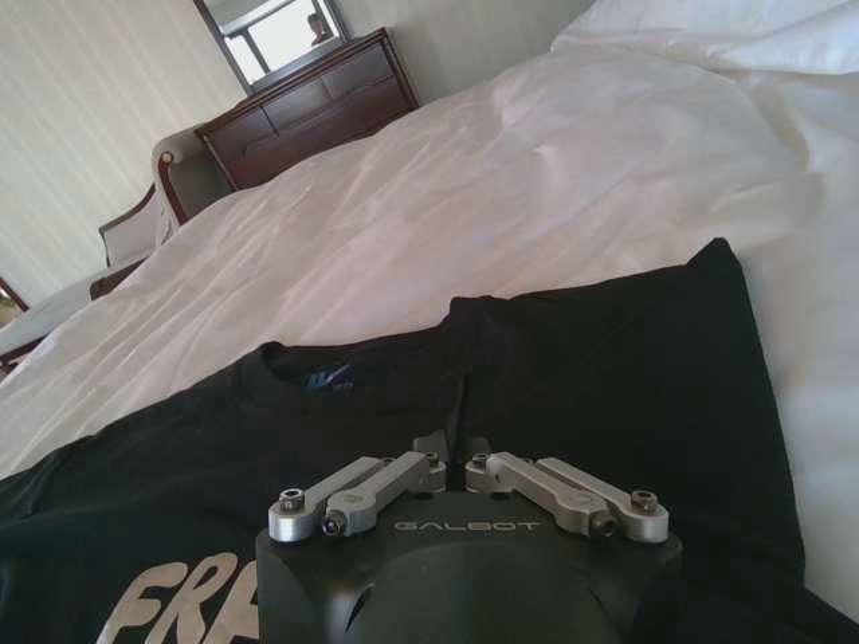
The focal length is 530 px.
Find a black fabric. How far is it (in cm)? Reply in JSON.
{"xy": [631, 379], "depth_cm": 24.3}
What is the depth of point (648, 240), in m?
0.337
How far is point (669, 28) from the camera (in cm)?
78.9
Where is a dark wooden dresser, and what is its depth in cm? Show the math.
Pixel: (341, 99)
Edges: (220, 165), (400, 66)
Apparent size = √((400 − 220)² + (165 − 66)²) = 205 px
Physical size ≈ 111.3 cm
Distance from the camera = focal length × physical size ÷ apparent size = 530 × 111.3 ÷ 205 = 287.8 cm
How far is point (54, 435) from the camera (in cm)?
49.2
